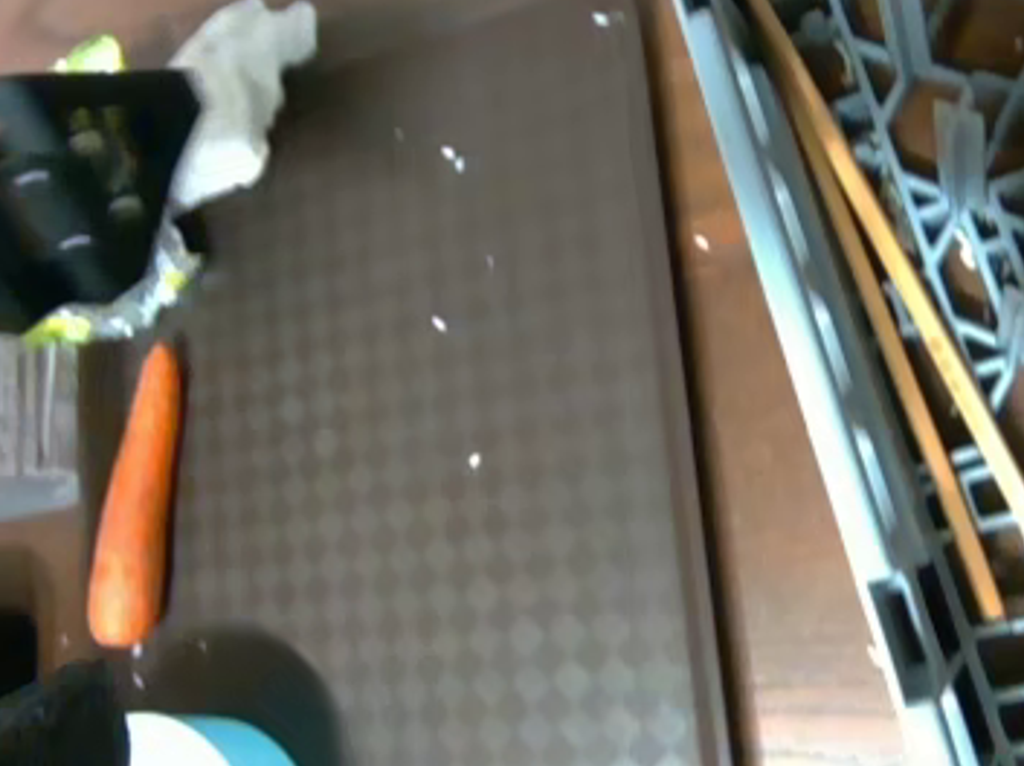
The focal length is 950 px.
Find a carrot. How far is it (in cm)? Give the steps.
Pixel: (137, 509)
Edges: (119, 644), (157, 345)
Size in pixels = √((157 - 119)² + (644 - 345)²) = 301 px
Physical size ≈ 13.5 cm
Depth = focal length × physical size / size in pixels = 950 × 13.5 / 301 = 42.6 cm
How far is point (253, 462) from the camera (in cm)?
42.1
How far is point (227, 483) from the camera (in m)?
0.426
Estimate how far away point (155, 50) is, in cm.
48.2
